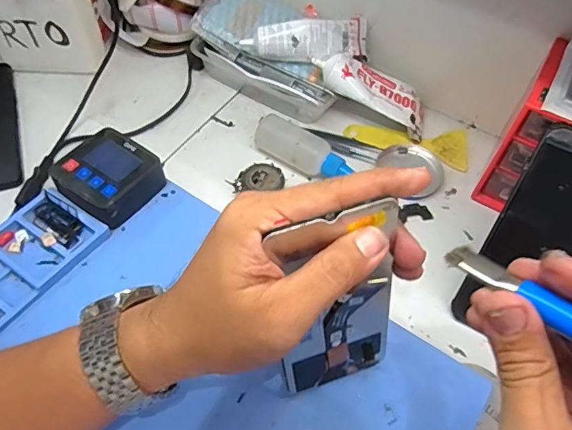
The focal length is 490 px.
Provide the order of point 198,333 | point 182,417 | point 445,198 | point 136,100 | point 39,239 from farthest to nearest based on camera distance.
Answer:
point 136,100 > point 445,198 > point 39,239 > point 182,417 > point 198,333

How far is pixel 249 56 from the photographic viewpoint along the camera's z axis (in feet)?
1.651

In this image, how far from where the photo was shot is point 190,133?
1.604 feet

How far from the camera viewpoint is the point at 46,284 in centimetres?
37.1

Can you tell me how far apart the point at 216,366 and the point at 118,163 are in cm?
23.3

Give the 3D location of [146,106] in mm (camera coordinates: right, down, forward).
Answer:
(-143, -111, 505)

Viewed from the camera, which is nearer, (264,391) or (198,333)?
(198,333)

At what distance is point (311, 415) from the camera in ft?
1.087

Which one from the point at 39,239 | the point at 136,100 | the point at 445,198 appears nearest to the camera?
the point at 39,239

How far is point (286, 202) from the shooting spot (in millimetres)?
229

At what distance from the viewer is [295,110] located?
0.514 meters

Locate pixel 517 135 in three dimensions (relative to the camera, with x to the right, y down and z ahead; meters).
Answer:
(0.190, -0.066, 0.394)

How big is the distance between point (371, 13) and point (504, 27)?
0.418 feet

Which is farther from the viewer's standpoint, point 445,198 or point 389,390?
point 445,198

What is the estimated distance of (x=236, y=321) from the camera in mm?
218

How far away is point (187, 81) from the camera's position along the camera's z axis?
51.8 cm

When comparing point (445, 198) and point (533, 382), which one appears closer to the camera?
point (533, 382)

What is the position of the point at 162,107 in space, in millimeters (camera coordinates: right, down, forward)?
(-127, -110, 502)

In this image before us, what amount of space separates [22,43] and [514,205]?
0.485 meters

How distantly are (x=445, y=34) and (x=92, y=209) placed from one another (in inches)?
14.36

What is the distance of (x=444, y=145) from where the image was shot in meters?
0.494

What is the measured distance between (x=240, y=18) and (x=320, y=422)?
0.404 meters
